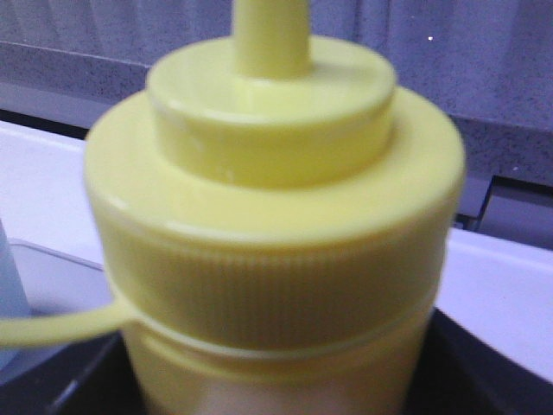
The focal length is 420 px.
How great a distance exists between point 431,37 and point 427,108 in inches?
14.28

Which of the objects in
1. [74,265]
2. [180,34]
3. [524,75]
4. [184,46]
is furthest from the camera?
[180,34]

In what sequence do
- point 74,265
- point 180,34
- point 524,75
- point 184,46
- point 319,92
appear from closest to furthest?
point 319,92
point 74,265
point 524,75
point 184,46
point 180,34

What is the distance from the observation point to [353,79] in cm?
6.4

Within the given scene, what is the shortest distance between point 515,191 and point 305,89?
0.990 feet

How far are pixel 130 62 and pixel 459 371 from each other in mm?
353

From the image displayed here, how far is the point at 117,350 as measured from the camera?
0.247 feet

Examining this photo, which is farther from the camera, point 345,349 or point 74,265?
point 74,265

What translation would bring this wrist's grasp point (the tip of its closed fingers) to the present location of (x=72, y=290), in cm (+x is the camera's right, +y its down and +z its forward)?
(-11.4, 1.9, 12.0)

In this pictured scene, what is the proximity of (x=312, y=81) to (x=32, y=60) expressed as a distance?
1.406ft

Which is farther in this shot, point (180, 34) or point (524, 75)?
point (180, 34)

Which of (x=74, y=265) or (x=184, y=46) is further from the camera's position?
(x=184, y=46)

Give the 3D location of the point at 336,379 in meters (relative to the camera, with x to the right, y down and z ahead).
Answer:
(0.010, 0.028, 0.067)

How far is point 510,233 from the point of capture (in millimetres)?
328

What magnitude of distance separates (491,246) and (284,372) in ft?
0.982

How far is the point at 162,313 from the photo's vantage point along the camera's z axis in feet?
0.202

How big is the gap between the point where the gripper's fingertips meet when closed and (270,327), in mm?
61

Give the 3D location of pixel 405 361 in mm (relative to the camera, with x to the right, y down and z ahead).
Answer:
(23, 29, 75)

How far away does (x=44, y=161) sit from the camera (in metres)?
0.412

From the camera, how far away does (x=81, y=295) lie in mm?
233

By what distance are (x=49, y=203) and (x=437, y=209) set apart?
0.360m

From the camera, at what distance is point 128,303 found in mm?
66

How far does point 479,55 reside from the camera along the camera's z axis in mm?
365

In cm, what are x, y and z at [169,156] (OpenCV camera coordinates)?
(-1.5, -0.6, 6.1)

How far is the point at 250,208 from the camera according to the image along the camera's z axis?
5.5cm

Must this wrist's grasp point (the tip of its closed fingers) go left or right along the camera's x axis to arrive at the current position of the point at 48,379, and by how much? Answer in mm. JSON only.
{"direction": "left", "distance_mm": 37}

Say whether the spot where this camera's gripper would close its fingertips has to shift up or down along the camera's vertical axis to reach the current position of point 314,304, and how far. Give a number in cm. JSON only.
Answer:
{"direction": "up", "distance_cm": 1.8}
